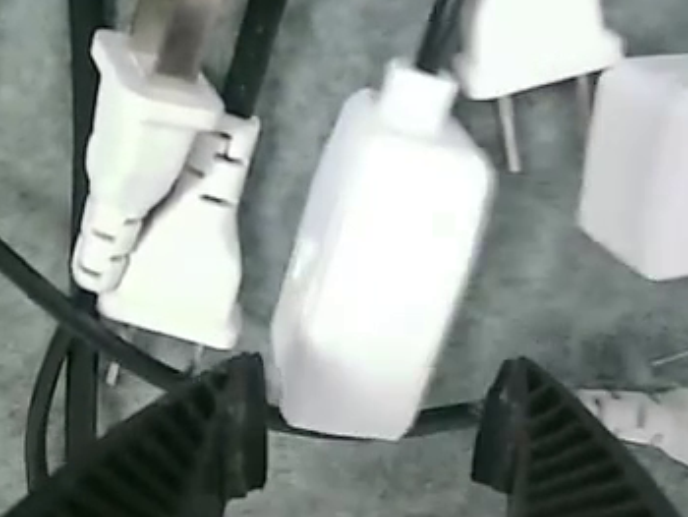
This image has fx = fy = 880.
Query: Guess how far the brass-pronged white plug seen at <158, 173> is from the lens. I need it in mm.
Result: 132mm
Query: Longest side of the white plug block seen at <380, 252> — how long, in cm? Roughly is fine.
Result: 6cm
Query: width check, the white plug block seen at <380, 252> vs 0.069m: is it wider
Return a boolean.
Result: false
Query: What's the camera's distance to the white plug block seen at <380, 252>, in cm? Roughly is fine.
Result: 13cm
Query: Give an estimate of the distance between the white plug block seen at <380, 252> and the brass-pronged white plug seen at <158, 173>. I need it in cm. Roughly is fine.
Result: 4cm
